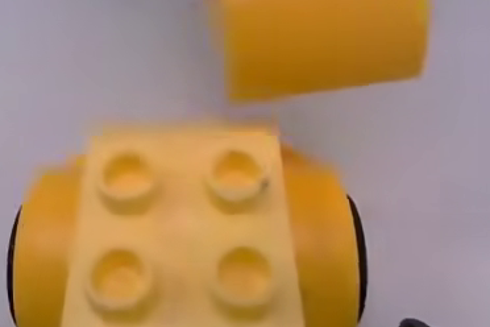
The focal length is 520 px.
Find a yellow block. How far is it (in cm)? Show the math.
Location: (182, 261)
Endpoints: (75, 237), (290, 235)
Size in pixels = √((290 - 75)² + (237 - 235)²) = 215 px
Actual size ≈ 3.2 cm
Depth = focal length · actual size / size in pixels = 520 · 3.2 / 215 = 7.7 cm
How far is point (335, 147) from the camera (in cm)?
13.4
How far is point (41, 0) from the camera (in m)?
0.18
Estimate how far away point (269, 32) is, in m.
0.08
